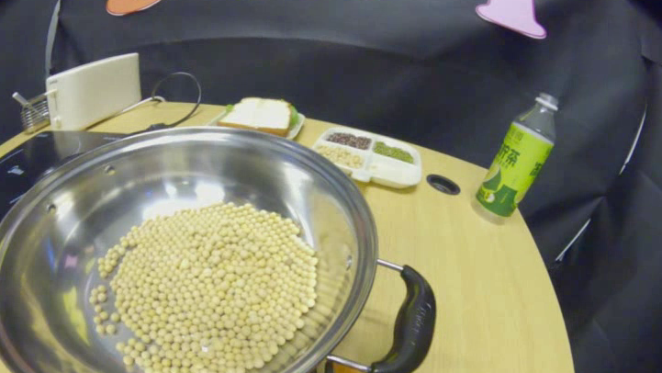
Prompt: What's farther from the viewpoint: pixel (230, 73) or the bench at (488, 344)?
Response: pixel (230, 73)

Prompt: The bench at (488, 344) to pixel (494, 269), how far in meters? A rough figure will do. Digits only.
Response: 0.11

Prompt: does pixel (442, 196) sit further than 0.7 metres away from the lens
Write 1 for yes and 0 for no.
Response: 0

